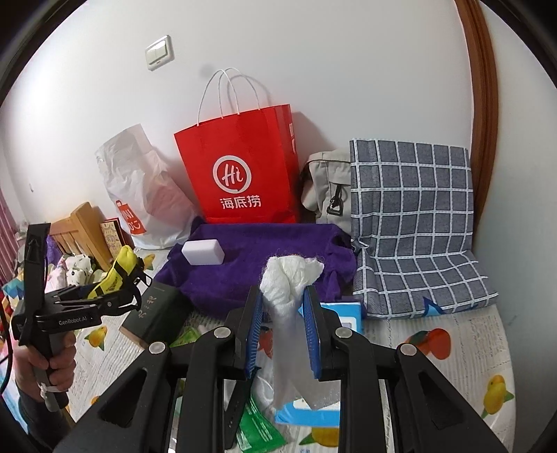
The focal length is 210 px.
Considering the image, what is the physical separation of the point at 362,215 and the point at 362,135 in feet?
0.74

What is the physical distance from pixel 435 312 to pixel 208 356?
327 mm

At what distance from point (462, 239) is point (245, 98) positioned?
56.4 centimetres

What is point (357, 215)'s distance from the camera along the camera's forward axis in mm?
343

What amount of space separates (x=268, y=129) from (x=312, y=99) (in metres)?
0.15

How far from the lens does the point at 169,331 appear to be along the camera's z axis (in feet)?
0.97

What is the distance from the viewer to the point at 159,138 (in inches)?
19.93

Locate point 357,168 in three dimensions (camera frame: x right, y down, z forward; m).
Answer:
(0.121, -0.112, 0.322)

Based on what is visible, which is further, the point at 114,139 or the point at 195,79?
the point at 195,79

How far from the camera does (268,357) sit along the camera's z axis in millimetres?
274

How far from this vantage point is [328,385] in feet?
0.40

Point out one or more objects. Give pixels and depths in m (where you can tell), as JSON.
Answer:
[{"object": "dark box", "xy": [157, 310], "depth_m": 0.287}, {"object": "white sponge block", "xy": [203, 253], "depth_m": 0.417}, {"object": "grey bag", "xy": [327, 185], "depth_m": 0.416}, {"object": "crumpled white tissue", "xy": [285, 279], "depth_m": 0.120}, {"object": "purple towel", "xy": [265, 258]}, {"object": "red paper bag", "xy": [244, 174], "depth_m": 0.411}]

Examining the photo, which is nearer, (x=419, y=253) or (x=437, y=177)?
(x=437, y=177)

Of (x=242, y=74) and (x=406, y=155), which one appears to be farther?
(x=242, y=74)

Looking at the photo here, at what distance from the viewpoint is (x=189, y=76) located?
38.9 cm

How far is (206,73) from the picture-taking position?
0.38 m

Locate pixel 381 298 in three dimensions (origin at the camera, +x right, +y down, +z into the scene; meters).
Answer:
(0.147, 0.091, 0.288)

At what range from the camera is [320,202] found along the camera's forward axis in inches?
17.29
